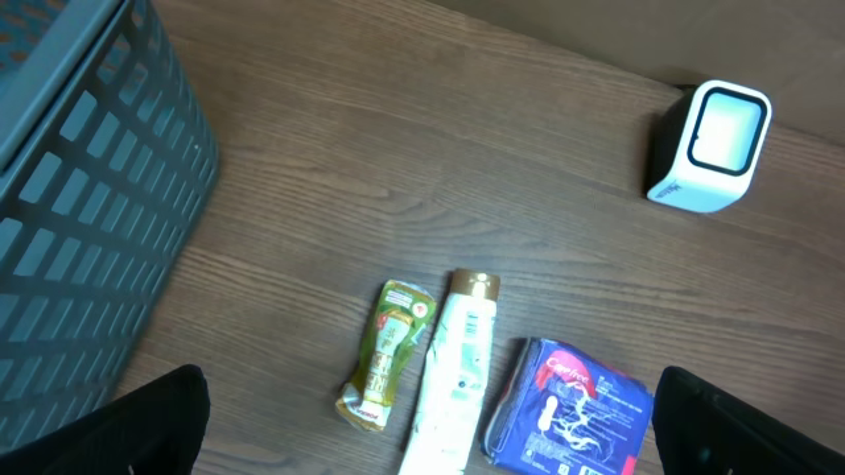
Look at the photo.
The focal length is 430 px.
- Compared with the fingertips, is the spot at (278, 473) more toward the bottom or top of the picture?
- The spot at (278, 473) is nearer the bottom of the picture than the fingertips.
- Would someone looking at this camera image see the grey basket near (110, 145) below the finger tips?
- No.
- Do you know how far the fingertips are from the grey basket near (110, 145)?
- It's 259 mm.
